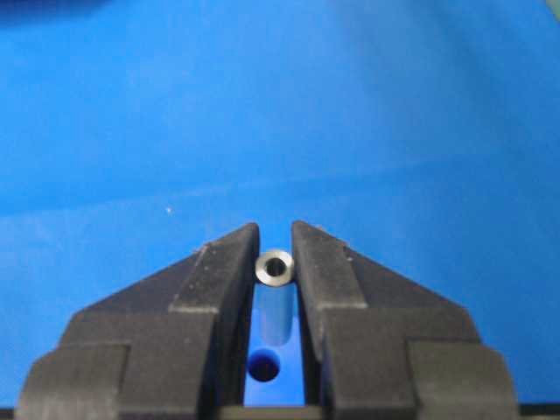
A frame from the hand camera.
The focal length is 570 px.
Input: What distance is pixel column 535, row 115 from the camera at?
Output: Approximately 13.8 inches.
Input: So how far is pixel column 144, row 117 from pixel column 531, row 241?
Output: Approximately 9.2 inches.
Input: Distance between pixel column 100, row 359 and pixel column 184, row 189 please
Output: Approximately 9.9 inches.
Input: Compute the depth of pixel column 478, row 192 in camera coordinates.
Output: Approximately 12.6 inches.
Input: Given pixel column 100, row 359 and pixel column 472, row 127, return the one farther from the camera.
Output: Pixel column 472, row 127.
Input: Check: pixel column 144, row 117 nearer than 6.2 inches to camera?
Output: No.
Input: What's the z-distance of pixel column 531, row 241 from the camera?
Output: Approximately 12.0 inches.
